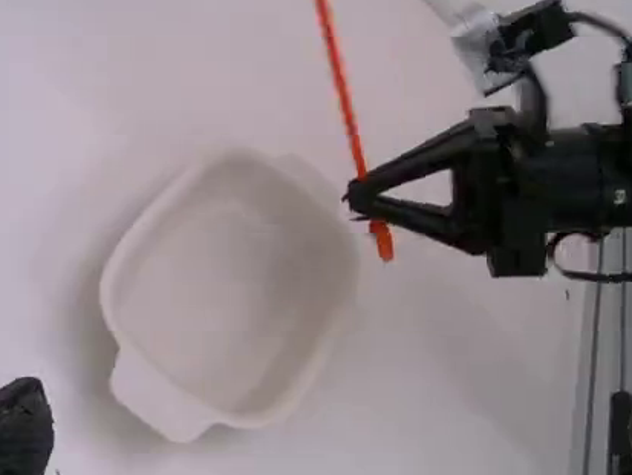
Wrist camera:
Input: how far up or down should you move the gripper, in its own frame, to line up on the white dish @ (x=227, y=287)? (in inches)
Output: 6.9 in down
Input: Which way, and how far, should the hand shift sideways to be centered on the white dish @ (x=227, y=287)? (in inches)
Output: 3.2 in left
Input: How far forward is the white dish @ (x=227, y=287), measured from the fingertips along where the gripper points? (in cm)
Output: 27.8 cm
